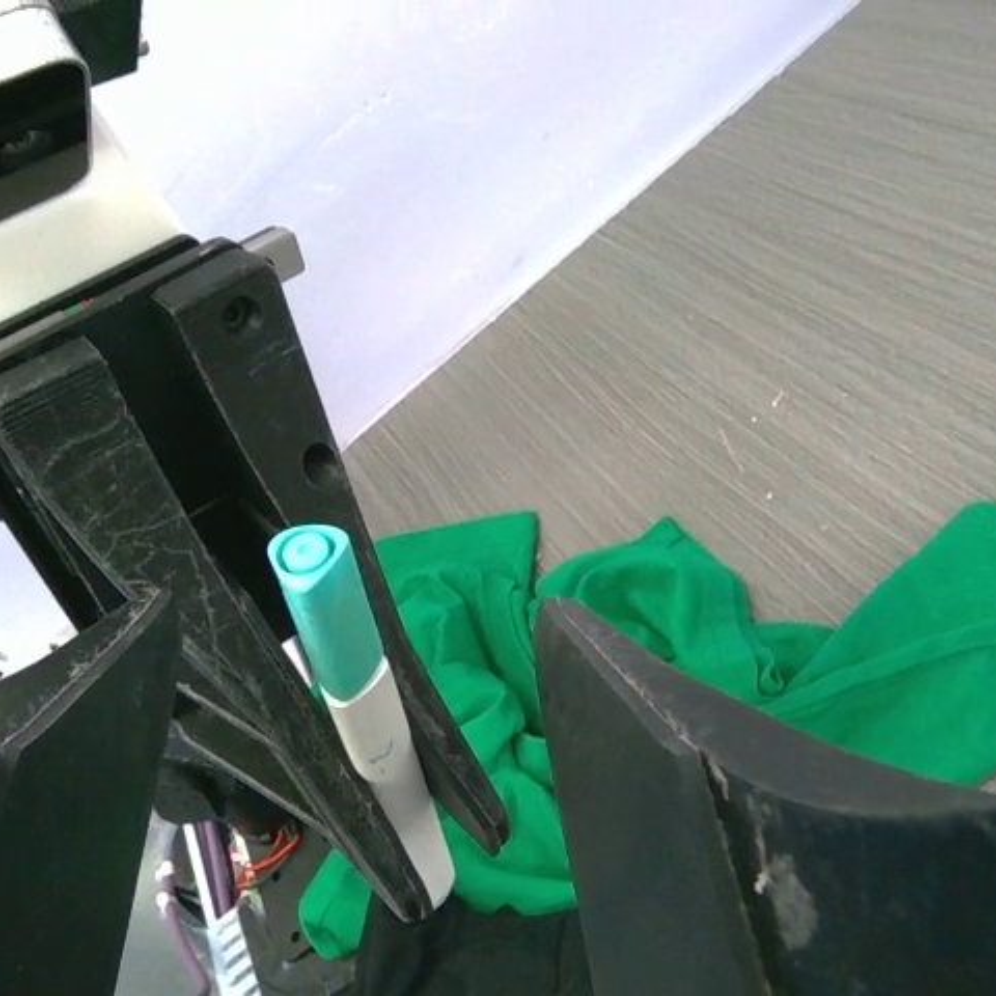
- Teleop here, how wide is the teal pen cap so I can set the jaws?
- It's about 1.1 cm across.
